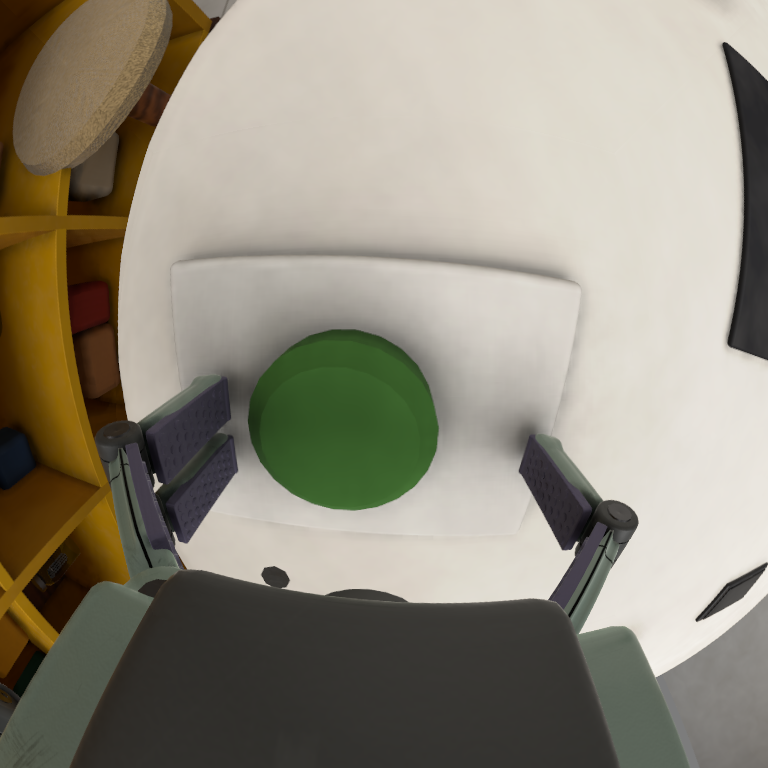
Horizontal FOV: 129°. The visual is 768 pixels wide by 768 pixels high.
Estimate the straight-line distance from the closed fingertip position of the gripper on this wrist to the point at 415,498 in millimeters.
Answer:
40

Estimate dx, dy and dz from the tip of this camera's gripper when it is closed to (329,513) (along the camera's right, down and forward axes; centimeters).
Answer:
(-2.4, 4.0, 2.5)

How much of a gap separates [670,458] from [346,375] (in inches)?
8.12

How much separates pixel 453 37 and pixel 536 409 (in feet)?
0.552

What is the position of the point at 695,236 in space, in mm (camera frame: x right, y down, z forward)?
(162, -77, 113)

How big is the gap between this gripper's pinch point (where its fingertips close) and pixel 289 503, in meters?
0.061

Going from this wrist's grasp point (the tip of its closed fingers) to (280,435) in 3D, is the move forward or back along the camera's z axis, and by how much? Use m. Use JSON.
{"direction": "back", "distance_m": 0.017}

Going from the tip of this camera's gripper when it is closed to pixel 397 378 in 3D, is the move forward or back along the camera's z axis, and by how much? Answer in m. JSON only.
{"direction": "back", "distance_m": 0.023}

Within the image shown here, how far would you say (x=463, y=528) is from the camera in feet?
0.516

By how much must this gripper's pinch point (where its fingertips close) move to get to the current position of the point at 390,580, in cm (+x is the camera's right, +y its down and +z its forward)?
(0.6, 10.2, 6.3)

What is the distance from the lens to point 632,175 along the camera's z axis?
0.107m

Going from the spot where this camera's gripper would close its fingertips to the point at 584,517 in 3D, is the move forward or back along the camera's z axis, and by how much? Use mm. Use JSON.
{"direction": "back", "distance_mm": 46}

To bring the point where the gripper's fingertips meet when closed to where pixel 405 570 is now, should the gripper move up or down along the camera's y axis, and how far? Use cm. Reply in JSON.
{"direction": "down", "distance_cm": 9.2}

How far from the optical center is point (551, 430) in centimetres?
13.7

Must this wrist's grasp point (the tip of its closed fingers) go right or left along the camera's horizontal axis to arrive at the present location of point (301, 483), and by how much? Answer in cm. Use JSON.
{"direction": "left", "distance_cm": 2.8}

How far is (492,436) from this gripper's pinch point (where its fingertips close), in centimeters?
4.9

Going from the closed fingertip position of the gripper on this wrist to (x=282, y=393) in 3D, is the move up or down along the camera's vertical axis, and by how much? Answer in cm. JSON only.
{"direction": "up", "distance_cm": 2.0}

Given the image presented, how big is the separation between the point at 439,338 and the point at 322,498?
7.4 centimetres

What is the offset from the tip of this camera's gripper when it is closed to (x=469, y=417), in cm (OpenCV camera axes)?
(3.7, -0.9, 0.5)

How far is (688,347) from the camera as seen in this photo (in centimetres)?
13.4
